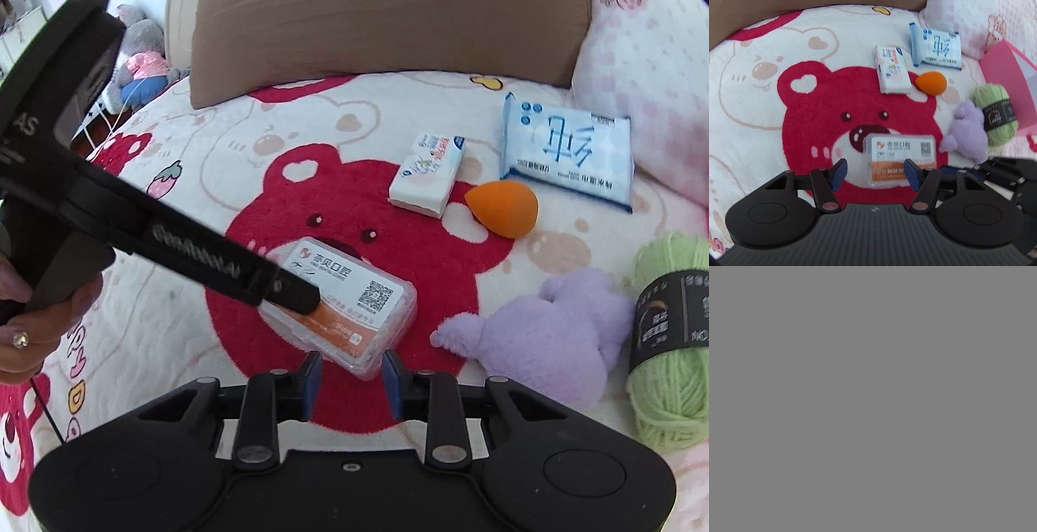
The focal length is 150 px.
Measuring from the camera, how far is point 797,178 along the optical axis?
3.49 inches

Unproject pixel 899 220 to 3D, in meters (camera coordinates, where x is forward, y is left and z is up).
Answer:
(0.051, -0.010, -0.037)

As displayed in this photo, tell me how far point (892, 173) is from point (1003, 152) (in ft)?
0.892

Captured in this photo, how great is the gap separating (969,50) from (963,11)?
3.77 inches

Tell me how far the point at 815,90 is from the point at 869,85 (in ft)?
0.243

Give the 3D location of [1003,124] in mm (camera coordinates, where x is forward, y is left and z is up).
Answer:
(189, -216, 3)

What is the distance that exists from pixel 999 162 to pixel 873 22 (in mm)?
305

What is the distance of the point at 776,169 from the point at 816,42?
194 millimetres

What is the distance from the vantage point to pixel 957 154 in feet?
0.701

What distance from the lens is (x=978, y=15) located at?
215mm

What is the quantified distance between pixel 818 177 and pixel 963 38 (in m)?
0.359

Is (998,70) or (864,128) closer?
(864,128)

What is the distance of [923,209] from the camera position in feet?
0.187

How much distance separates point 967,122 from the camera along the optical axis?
0.674ft

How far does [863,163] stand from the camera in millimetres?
176

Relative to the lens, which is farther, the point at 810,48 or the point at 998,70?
the point at 998,70

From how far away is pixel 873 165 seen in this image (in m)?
0.153

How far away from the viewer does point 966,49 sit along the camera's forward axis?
271 mm

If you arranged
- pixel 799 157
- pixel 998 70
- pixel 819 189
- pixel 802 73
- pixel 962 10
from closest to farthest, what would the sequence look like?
1. pixel 819 189
2. pixel 799 157
3. pixel 802 73
4. pixel 962 10
5. pixel 998 70

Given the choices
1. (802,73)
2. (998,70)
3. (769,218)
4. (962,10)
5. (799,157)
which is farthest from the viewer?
(998,70)

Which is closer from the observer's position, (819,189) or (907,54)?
(819,189)

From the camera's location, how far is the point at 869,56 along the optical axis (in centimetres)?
22.1

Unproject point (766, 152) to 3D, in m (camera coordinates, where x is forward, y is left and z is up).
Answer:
(0.150, 0.131, -0.032)
